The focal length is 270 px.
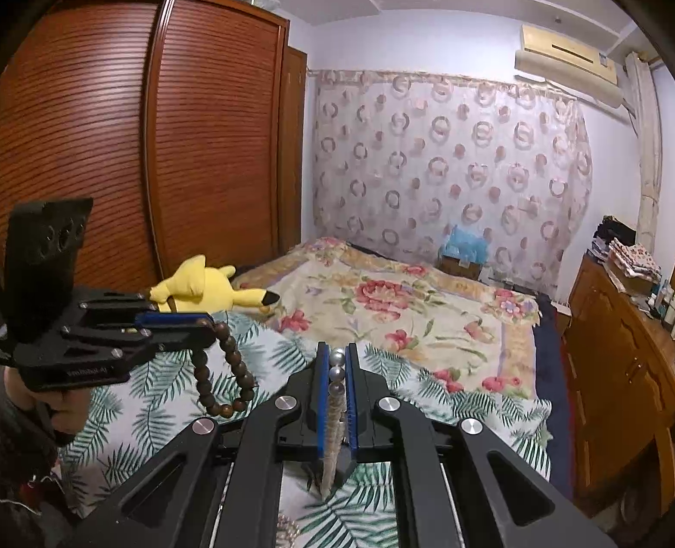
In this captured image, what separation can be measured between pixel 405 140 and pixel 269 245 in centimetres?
130.6

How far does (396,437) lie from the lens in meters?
0.067

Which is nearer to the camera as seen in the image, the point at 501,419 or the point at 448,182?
the point at 501,419

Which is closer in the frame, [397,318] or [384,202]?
[397,318]

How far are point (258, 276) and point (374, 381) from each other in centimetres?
113.1

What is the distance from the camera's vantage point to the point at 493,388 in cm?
67.9

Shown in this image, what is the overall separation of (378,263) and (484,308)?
632 mm

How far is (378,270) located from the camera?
4.605 ft

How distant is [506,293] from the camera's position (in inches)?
47.43

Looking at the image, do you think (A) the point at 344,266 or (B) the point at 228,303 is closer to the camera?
(B) the point at 228,303

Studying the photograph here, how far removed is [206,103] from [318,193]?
5.190 ft

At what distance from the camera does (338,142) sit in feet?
6.837

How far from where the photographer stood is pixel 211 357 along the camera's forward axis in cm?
41.9

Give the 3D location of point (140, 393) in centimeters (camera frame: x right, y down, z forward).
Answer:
(-33.0, 19.5, 31.9)

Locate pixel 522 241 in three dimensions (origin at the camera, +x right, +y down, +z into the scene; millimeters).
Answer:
(1372, -259, 1613)

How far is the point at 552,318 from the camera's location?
39.01 inches

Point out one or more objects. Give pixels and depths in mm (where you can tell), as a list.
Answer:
- wooden wardrobe [144, 146]: 695 mm
- white pearl necklace [333, 409]

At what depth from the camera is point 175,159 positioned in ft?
2.699
